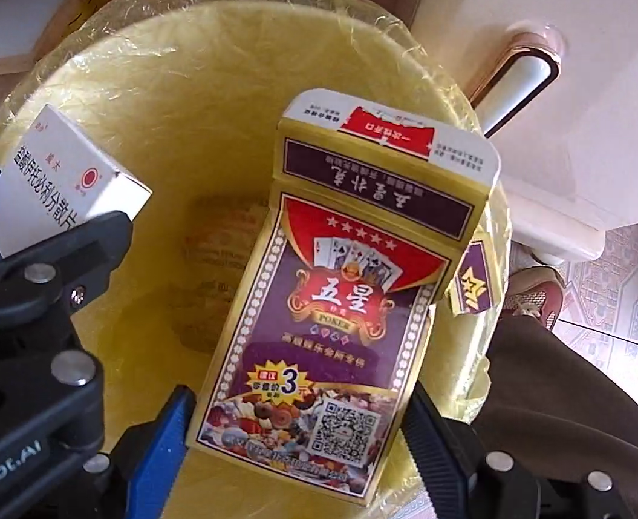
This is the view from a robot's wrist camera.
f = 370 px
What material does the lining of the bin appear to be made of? It appears to be made of thin, translucent plastic film.
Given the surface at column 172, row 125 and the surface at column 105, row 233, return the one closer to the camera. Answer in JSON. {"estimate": "surface at column 105, row 233"}
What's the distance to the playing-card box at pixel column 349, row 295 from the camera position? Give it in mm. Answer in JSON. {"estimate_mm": 110}
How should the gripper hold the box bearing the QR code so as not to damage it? Gently by its sides, without crushing it.
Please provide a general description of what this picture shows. A black gripper is positioned around a gold and purple poker card box above a bin with a yellow liner, with a white box to the left and a person's leg and shoe to the right.
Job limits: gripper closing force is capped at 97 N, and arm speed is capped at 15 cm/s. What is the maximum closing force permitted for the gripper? 97 N.
